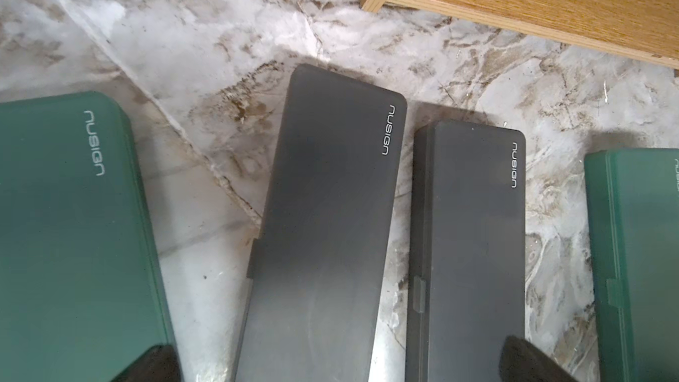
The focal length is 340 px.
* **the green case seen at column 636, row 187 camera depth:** 0.24 m.
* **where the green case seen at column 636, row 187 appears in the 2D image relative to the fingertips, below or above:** Above.
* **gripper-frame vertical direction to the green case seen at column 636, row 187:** Down.
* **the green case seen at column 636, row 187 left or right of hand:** Right.
